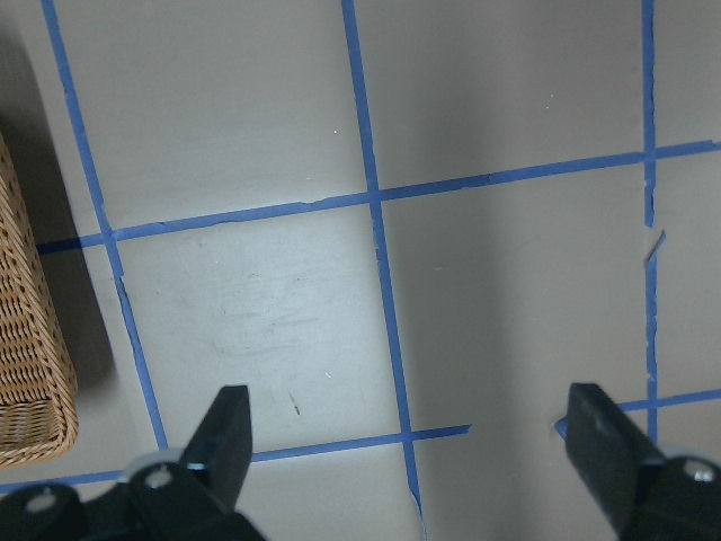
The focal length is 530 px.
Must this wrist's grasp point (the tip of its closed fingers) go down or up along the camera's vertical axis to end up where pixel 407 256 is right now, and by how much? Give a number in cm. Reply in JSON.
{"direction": "up", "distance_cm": 5.0}

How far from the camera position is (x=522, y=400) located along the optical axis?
1.662ft

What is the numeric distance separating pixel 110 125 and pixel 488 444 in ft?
1.48

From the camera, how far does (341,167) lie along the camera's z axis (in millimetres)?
453

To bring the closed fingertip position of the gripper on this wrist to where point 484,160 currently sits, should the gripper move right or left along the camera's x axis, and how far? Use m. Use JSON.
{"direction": "right", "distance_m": 0.087}

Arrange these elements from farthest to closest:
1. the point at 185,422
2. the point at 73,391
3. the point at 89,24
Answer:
the point at 185,422 → the point at 73,391 → the point at 89,24

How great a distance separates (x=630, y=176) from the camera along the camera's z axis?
1.493 ft

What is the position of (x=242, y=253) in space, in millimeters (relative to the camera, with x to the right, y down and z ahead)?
(-113, -14, 471)

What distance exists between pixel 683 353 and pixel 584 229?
0.16 metres

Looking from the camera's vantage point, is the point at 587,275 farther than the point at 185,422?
No

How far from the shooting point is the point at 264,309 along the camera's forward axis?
48.4 centimetres

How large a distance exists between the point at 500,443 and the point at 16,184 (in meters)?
0.49

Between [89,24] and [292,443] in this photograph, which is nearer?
[89,24]

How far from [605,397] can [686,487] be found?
0.04 metres

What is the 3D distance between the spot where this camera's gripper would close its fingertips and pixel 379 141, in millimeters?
324

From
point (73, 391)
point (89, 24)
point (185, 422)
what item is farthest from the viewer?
point (185, 422)

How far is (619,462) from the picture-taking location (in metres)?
0.11

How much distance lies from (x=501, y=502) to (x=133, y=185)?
0.47 metres

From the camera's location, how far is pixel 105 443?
1.694 feet

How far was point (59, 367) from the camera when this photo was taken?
1.452ft

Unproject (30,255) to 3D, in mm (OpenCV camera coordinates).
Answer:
(-278, -11, 432)

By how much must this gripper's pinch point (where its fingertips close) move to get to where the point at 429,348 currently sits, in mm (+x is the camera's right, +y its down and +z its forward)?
(45, 36, 335)

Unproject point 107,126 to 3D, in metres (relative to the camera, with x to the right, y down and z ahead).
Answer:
(-0.221, -0.120, 0.444)

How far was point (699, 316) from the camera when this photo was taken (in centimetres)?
48.6

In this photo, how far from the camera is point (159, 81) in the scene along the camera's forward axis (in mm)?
435

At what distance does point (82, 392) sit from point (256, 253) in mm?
220

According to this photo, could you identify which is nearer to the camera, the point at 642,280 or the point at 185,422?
the point at 642,280
